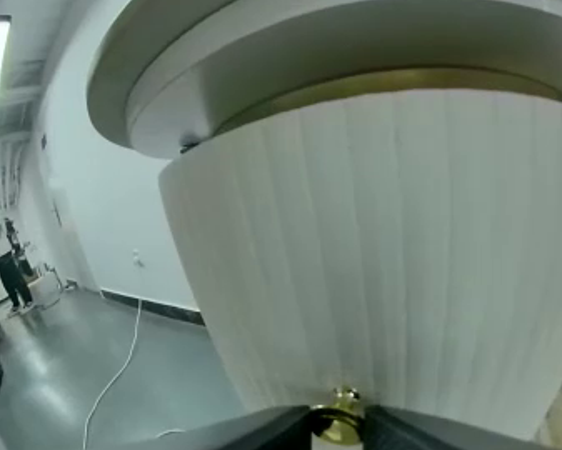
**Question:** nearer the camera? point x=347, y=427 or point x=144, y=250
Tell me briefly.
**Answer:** Point x=347, y=427 is closest.

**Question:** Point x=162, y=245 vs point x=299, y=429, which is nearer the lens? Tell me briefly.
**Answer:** Pretty sure it's point x=299, y=429.

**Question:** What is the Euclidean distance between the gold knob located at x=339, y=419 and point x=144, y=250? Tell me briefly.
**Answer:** Best guess: 163.0 centimetres.

